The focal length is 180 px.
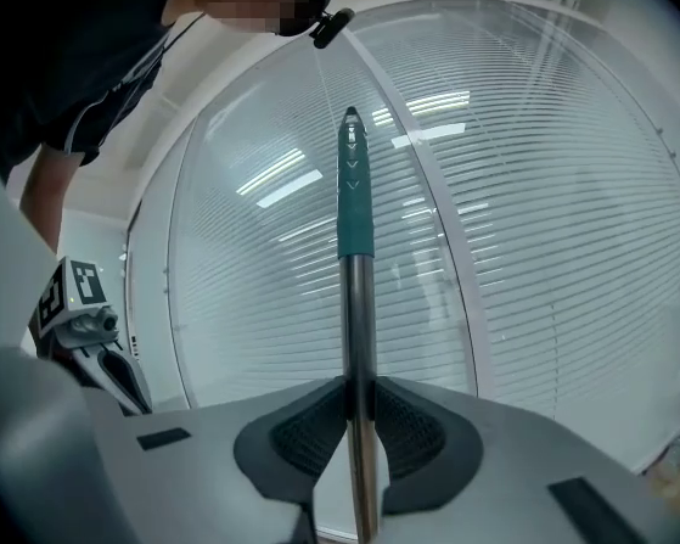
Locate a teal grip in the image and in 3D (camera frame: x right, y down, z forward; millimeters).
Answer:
(353, 203), at (8, -43, 112)

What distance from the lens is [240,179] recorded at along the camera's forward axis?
0.524 metres

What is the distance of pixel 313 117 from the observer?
441 millimetres

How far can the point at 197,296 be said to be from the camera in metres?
0.558

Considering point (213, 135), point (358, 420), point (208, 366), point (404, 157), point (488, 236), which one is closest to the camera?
point (358, 420)

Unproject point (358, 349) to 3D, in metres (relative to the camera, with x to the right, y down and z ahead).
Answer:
(0.010, 0.043, 0.097)

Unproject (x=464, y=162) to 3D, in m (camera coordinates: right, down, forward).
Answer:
(0.230, -0.213, 0.278)

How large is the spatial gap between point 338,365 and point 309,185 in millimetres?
405

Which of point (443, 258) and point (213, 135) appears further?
point (213, 135)

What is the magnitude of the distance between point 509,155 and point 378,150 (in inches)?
10.53

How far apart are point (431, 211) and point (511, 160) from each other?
0.668 ft

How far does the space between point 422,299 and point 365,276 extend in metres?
0.232

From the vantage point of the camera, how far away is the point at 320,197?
0.398 m

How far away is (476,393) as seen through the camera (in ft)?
0.762

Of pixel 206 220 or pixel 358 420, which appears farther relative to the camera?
pixel 206 220

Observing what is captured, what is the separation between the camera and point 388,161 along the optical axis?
34.4cm

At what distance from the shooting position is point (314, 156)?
0.420m

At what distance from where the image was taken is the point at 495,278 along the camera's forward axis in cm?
24.3
